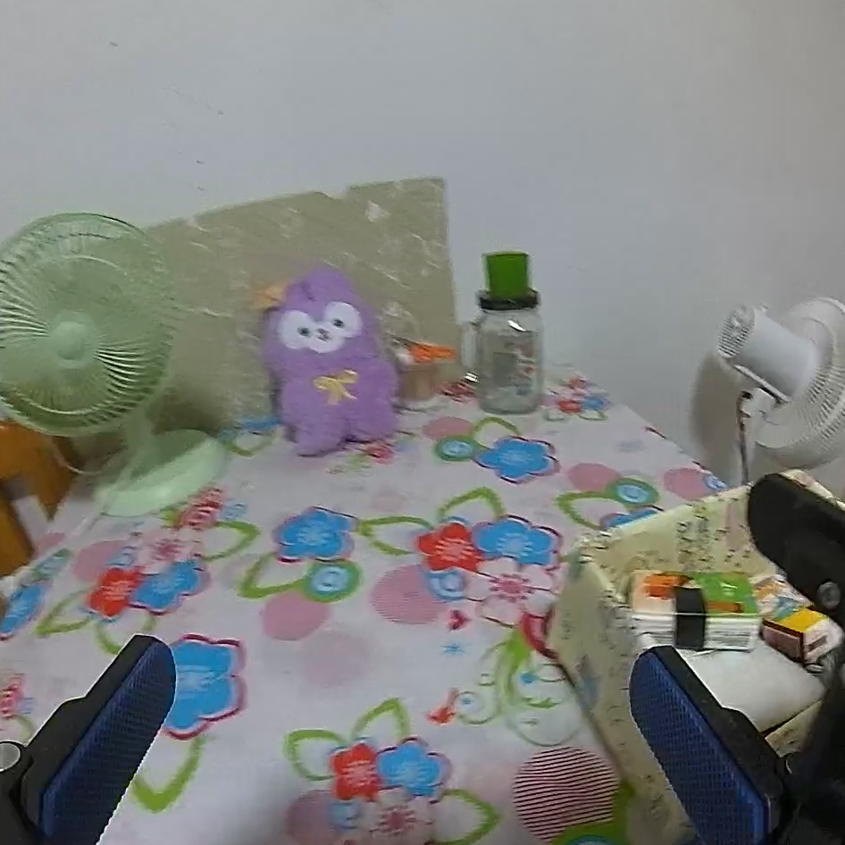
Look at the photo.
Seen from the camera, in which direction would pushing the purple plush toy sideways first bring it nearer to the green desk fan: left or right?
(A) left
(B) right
(A)

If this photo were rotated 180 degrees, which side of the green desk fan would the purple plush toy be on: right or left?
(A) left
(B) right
(A)

